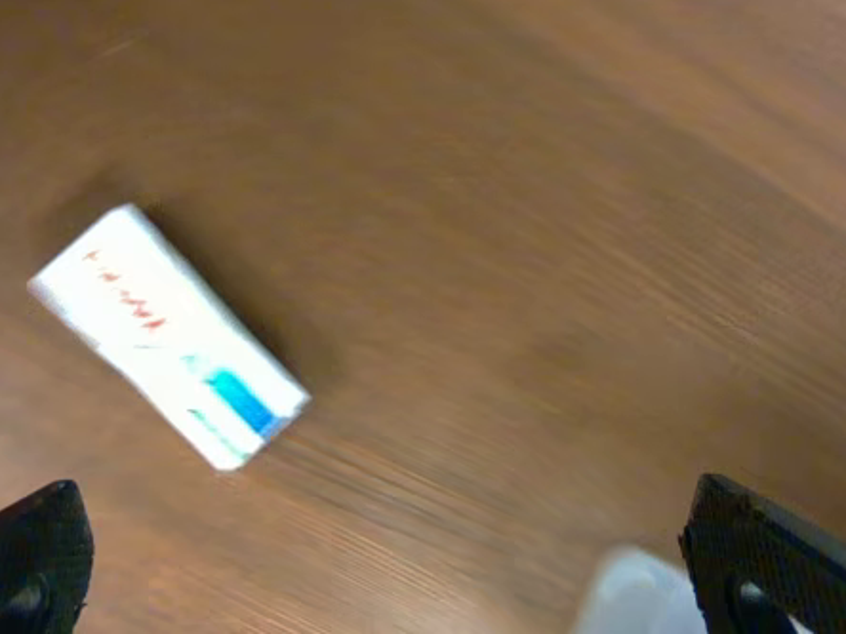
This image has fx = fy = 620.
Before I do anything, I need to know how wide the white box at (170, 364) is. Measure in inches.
2.1

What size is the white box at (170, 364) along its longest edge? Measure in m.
0.125

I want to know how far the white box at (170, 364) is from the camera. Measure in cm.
27.7

